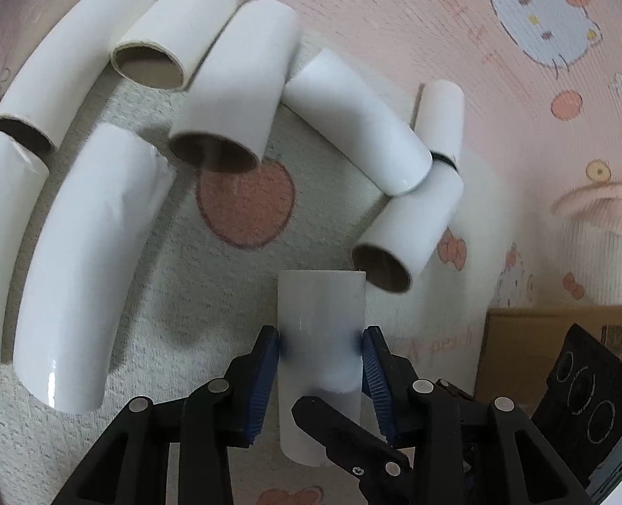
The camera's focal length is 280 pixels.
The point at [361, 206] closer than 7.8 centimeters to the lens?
No.

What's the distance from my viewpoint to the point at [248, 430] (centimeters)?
6.3 centimeters from the camera.

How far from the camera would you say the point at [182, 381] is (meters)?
0.116 meters from the camera.

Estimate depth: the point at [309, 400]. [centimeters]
10.9 centimeters.

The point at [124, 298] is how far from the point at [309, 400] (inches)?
That's roughly 3.4 inches.

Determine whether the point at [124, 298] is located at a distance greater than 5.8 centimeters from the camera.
Yes.

